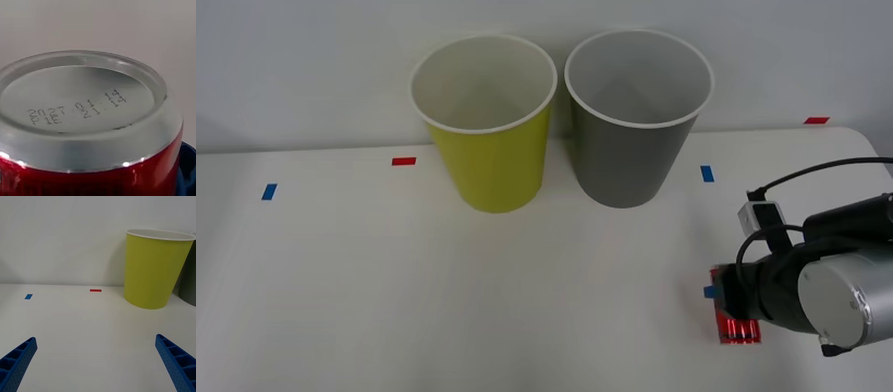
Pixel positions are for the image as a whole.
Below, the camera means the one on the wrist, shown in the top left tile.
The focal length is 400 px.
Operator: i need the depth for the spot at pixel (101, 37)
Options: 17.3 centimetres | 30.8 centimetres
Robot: 17.3 centimetres
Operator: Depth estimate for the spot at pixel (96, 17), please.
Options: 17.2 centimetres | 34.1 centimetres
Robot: 17.2 centimetres
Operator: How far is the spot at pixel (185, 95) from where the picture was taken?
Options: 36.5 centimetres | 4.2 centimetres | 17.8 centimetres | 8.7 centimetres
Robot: 17.8 centimetres
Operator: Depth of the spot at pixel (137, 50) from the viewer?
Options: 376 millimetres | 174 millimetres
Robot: 174 millimetres
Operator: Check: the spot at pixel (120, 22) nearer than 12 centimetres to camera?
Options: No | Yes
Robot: No
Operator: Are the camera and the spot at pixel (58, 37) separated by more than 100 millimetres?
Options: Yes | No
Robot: Yes
